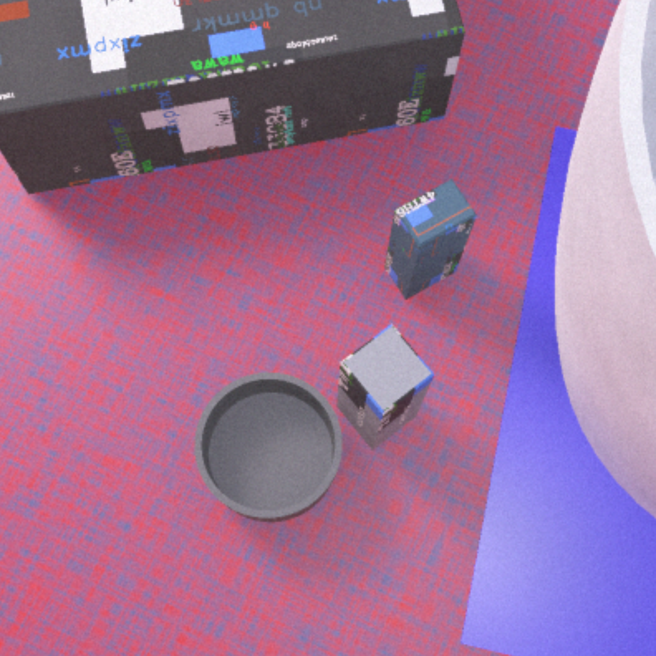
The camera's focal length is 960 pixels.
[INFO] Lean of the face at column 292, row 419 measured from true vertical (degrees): 90
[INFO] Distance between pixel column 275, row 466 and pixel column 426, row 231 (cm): 10
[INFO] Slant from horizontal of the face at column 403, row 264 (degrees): 90
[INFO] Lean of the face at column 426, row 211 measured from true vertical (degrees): 90
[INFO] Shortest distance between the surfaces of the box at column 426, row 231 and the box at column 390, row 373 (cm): 3
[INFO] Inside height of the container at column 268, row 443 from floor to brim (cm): 2
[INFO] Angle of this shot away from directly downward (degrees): 18
